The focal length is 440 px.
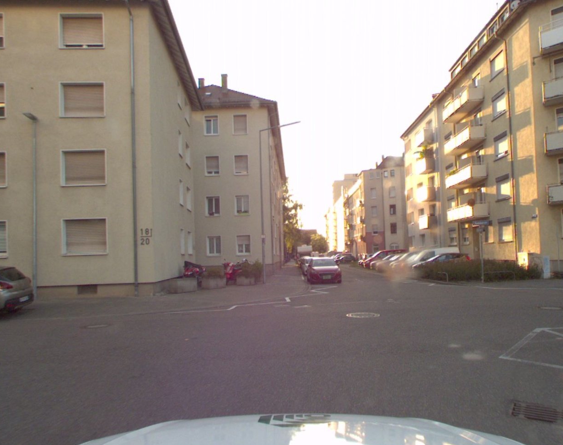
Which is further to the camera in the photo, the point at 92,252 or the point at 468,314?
the point at 92,252

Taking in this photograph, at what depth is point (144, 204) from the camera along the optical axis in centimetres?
1810

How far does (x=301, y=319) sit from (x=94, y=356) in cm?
487

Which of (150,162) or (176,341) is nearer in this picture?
(176,341)

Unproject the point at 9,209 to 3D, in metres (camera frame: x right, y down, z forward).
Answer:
(-10.77, -0.48, 17.80)

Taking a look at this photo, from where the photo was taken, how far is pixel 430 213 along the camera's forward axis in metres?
45.3

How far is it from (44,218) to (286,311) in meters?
11.2

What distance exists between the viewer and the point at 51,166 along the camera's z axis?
18017mm

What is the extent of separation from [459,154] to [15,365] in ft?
119

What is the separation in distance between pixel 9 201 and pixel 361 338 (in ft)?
52.7

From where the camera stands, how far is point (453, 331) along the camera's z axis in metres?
8.23

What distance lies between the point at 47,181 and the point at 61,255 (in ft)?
9.79

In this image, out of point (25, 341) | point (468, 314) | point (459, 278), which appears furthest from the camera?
point (459, 278)

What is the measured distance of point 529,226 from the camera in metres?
26.5

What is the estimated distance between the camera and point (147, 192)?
714 inches

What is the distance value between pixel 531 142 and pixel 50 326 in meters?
26.4

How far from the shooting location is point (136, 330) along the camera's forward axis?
382 inches

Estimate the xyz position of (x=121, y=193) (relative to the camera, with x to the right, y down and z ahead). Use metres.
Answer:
(-6.47, -1.11, 18.07)

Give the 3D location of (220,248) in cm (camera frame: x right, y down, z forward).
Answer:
(-482, 206, 3502)

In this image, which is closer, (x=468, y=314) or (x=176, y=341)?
(x=176, y=341)

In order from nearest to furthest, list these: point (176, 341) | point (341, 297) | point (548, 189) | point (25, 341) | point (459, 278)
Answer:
point (176, 341)
point (25, 341)
point (341, 297)
point (459, 278)
point (548, 189)

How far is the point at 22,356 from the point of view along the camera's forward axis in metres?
7.22

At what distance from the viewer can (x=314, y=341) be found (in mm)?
7636
